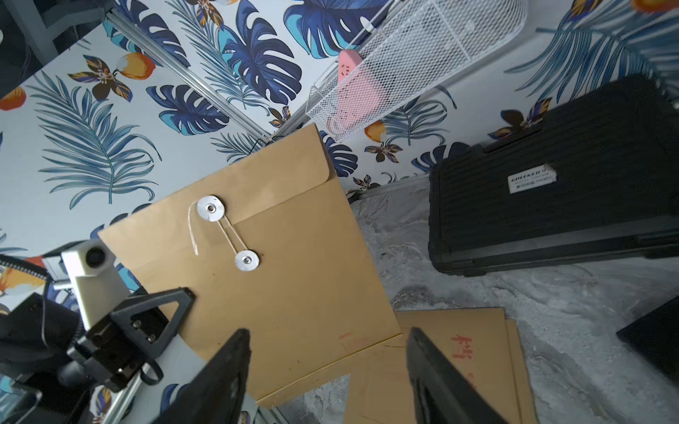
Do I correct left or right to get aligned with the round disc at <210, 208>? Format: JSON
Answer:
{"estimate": "left"}
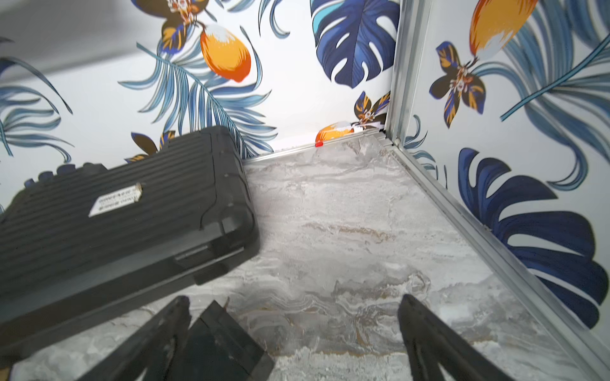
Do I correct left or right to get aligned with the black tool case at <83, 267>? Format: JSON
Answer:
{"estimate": "left"}
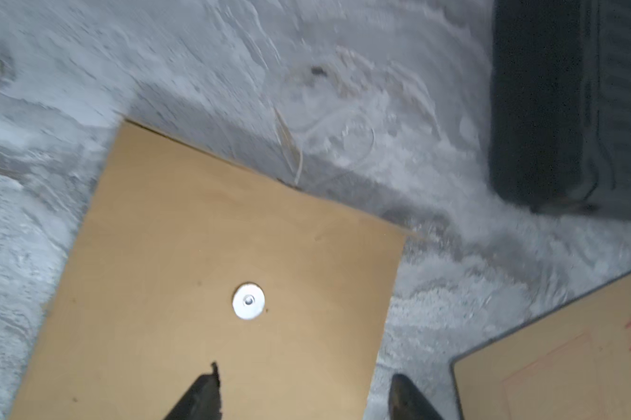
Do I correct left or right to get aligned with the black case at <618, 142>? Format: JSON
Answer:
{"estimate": "right"}
